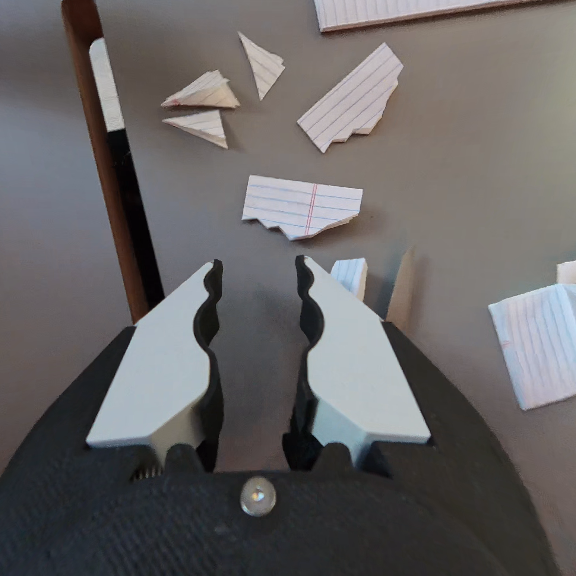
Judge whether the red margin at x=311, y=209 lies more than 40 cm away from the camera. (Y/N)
N.
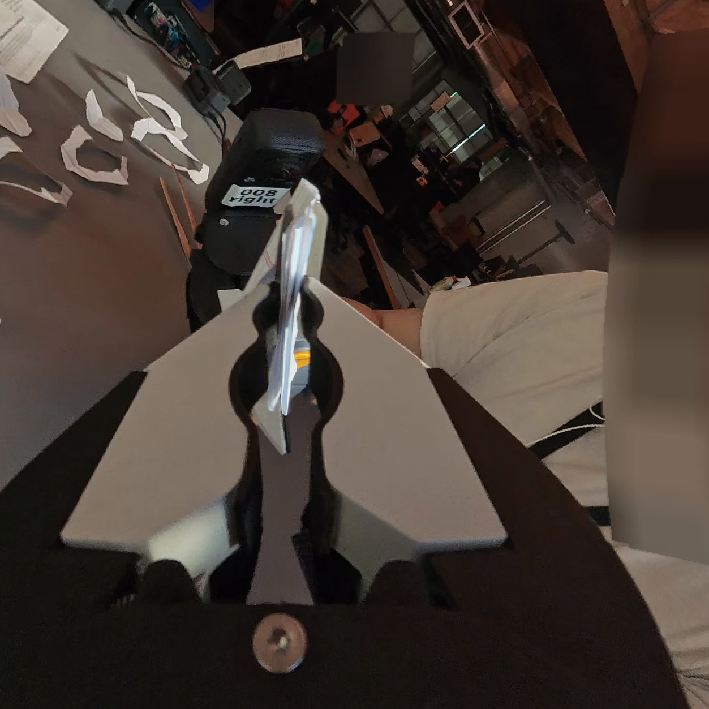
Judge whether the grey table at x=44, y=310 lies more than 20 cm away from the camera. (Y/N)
Y.
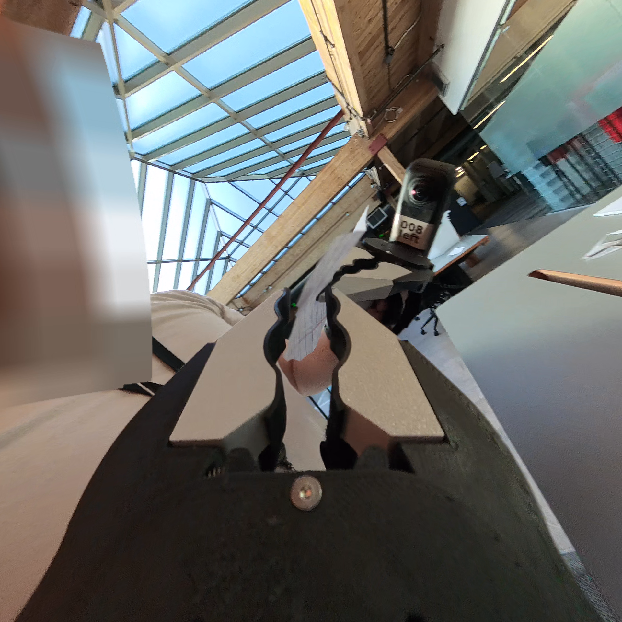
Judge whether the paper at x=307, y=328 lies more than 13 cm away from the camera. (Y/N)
Y.
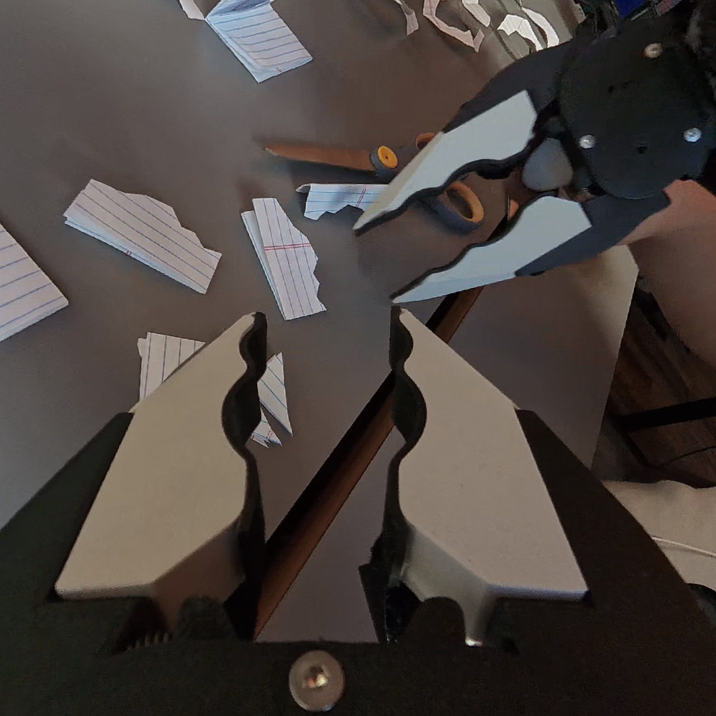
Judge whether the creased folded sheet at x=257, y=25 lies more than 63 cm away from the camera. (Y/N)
N.
